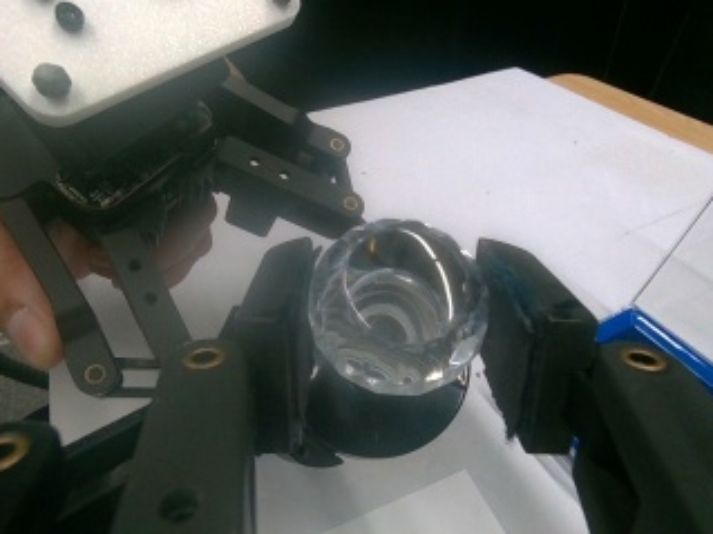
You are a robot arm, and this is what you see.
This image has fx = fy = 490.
How far is the spot at pixel (530, 119) to the spot at pixel (658, 86)? Use inches. Leave out the unit.
Answer: 42.7
Guess how far the spot at pixel (356, 208) is from the lens. Use inches. Leave out the unit.
Answer: 6.5
I want to know how far the spot at pixel (555, 193) is from the camera. Use inches. Leave out the unit.
Answer: 14.0
I need to know which is nearer the camera, the spot at pixel (546, 363) or the spot at pixel (533, 128).
Answer: spot at pixel (546, 363)
Looking at this photo, what's the depth of the spot at pixel (208, 354)? Use inches. Leave out the unit.
Answer: 2.8
Is the spot at pixel (658, 86) in excess of 40 inches from the lens? (Y/N)
Answer: Y
How far is the spot at pixel (530, 119) from me, looking through this camera? Use inches. Leave out the unit.
Answer: 17.8
